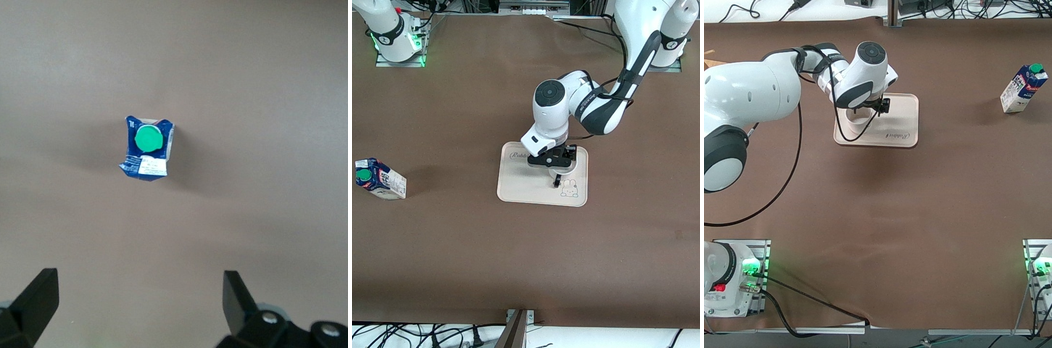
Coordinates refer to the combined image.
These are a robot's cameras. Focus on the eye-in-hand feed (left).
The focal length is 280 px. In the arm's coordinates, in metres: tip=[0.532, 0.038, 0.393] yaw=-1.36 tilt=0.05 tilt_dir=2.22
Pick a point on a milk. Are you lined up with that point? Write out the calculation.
Milk: at (146, 146)
Where the gripper would land: (164, 177)
Offset right in the picture ≈ -0.015 m
Offset up in the picture ≈ 0.069 m
Picture right, in the arm's axes = (cos(yaw), sin(yaw)) = (cos(-1.36), sin(-1.36)) = (0.209, -0.978)
Picture up, in the arm's axes = (-sin(yaw), cos(yaw)) = (0.978, 0.209)
Move = offset right * picture right + offset up * picture up = -0.015 * (0.209, -0.978) + 0.069 * (0.978, 0.209) = (0.064, 0.029) m
New position = tip + move = (0.532, 0.038) + (0.064, 0.029) = (0.596, 0.067) m
Length of the move = sqrt(0.064^2 + 0.029^2) = 0.070 m
Lined up (within 0.02 m)? 0.070 >= 0.02, so no
